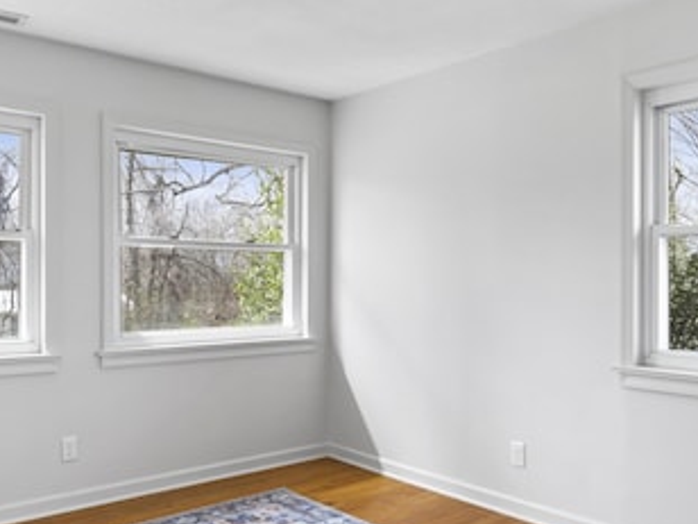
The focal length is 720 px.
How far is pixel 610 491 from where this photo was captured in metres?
3.29

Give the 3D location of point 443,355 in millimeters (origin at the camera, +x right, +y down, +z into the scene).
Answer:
(542, 535, 4134)

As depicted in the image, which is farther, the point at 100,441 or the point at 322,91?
the point at 322,91

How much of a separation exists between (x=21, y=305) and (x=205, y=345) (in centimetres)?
103

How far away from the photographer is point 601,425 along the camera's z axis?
3335 mm

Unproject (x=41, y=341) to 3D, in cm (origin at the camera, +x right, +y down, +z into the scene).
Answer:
(-158, 41, 374)

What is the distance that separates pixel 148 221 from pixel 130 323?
598 mm

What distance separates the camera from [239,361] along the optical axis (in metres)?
4.46

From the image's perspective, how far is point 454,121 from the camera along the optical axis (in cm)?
408

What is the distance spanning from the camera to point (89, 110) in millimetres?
3870

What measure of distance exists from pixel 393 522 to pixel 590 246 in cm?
167

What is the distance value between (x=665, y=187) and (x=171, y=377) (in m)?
2.81

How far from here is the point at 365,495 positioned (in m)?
4.03

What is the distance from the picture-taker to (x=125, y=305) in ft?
13.5

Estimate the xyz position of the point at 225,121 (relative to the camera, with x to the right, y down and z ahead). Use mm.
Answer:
(-754, -858, 4409)

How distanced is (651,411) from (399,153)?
2111 millimetres

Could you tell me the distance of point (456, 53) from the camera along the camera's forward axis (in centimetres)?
390

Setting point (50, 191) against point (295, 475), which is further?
point (295, 475)

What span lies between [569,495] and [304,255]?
2.27 meters

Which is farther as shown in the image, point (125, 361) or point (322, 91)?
point (322, 91)

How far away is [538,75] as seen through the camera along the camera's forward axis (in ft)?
11.9
